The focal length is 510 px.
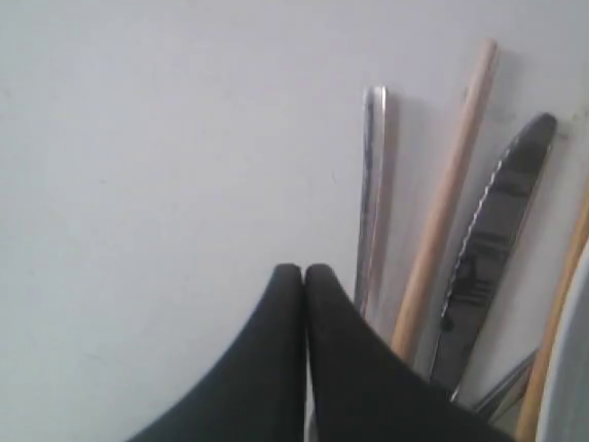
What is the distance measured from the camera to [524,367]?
0.174 metres

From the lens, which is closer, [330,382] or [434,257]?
[330,382]

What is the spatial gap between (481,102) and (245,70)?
85mm

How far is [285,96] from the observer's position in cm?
18.2

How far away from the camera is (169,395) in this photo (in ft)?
0.625

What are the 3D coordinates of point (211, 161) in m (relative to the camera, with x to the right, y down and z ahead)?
(-0.031, -0.022, 0.185)

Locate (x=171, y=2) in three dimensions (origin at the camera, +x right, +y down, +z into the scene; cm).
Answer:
(-4.5, -8.0, 18.3)

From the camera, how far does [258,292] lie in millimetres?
186

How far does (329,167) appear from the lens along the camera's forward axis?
0.182m

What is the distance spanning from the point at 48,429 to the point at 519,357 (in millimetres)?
172

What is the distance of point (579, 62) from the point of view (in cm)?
17.5

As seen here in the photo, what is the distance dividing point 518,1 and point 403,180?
0.241 feet

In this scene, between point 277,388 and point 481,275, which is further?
point 481,275

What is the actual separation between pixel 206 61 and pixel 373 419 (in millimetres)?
149

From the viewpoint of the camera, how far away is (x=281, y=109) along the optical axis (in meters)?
0.182

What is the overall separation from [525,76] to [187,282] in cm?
14.1

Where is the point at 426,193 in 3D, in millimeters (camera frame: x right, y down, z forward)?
(47, -10, 180)

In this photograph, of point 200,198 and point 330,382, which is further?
point 200,198

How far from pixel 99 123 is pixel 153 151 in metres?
0.023

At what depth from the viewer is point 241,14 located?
0.181 meters

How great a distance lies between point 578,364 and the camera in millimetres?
178
